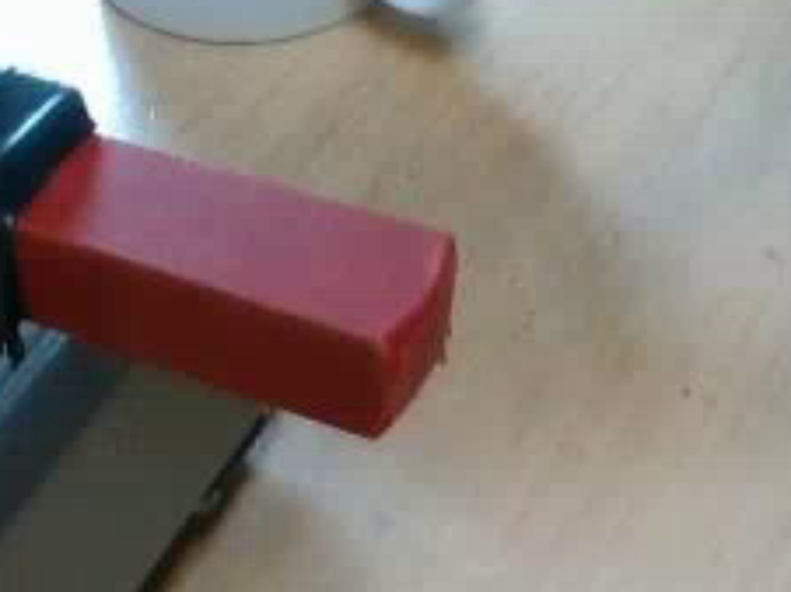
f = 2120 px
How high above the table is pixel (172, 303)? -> approximately 5.9in
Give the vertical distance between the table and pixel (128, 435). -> approximately 1.7in
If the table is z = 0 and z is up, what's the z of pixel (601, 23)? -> approximately 0.0in
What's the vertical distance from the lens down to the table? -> approximately 12.0in
